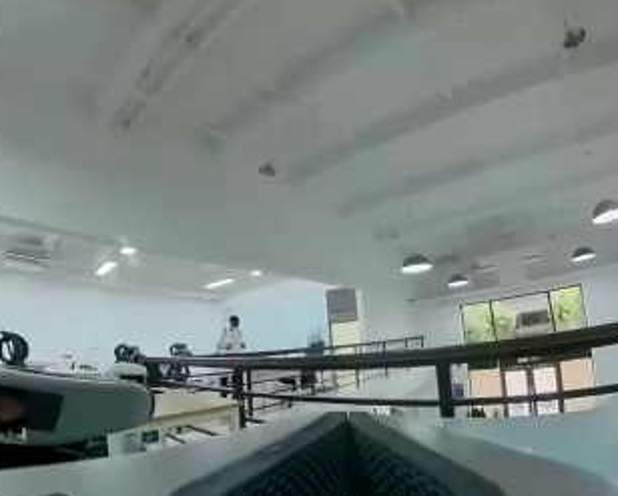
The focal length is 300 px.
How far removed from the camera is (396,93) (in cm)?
327.0

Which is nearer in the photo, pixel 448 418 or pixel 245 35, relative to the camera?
pixel 448 418

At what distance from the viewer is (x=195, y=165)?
12.990 ft

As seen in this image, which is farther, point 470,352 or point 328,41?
point 328,41

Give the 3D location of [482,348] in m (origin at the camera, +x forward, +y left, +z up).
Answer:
(1.030, -0.674, -0.396)

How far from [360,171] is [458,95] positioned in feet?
6.485

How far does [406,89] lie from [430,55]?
54.3 centimetres

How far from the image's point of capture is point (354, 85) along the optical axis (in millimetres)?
3181

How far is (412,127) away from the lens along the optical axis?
3670mm

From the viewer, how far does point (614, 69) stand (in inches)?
85.75

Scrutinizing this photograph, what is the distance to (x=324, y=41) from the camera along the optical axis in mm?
2602

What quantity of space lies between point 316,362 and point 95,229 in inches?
116.48

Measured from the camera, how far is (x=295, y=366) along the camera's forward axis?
5.456ft

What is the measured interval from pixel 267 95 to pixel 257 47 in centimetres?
65.9

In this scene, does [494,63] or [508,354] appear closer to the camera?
[508,354]

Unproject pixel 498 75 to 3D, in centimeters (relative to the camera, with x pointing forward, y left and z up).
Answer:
(281.1, -210.1, 203.0)

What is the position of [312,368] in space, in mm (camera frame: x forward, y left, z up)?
(1588, -6, -656)

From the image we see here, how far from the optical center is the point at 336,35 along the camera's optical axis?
8.307ft

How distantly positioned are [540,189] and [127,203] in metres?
6.338

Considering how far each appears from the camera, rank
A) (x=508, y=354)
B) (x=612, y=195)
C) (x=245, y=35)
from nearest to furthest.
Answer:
(x=508, y=354) < (x=245, y=35) < (x=612, y=195)

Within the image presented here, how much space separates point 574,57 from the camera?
2.287 metres

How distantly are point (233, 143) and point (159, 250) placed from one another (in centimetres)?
169.4

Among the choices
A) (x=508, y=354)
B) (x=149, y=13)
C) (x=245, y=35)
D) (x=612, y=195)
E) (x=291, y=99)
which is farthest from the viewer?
(x=612, y=195)
